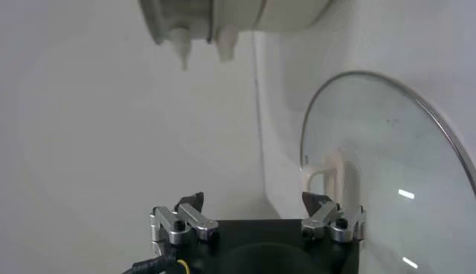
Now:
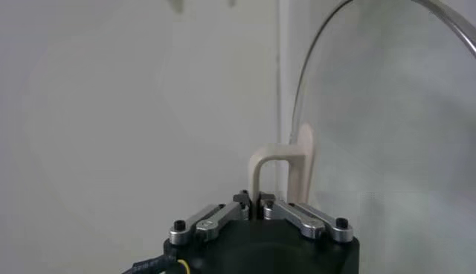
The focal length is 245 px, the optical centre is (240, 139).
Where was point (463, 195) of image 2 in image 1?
[378, 189]
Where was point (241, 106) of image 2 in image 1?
[227, 125]
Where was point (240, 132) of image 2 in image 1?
[228, 147]
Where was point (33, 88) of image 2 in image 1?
[41, 121]
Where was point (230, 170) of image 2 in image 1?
[221, 181]
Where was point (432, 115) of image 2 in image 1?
[360, 140]
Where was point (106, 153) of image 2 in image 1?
[110, 174]
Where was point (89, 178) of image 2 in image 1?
[95, 198]
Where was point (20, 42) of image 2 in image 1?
[28, 81]
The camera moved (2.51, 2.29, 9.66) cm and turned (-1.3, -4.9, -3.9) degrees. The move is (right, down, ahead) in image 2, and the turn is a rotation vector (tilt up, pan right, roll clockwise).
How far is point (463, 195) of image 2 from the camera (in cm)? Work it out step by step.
Same point in image 1: (378, 189)
Lens distortion: small
Corrected for the turn = (378, 189) rotated by (1.3, 4.9, 3.9) degrees = (402, 196)
Disparity in x = 402 - 463 = -61 px
Pixels from centre = 402 - 240 = 162 px
Depth = (focal length * move right - pixels from centre * move ahead) / disparity = (245 * 2.51 - 162 * 9.66) / (-61) = (614.95 - 1564.92) / (-61) = -949.97 / (-61) = 15.6 cm
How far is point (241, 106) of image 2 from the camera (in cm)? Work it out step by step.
Same point in image 1: (227, 125)
Lens distortion: small
Corrected for the turn = (227, 125) rotated by (1.3, 4.9, 3.9) degrees = (249, 119)
Disparity in y = 119 - 106 = 13 px
Pixels from centre = 119 - 139 = -20 px
Depth = (focal length * move down - pixels from centre * move ahead) / disparity = (245 * 2.29 - (-20) * 9.66) / 13 = (561.05 - (-193.2)) / 13 = 754.25 / 13 = 58.0 cm
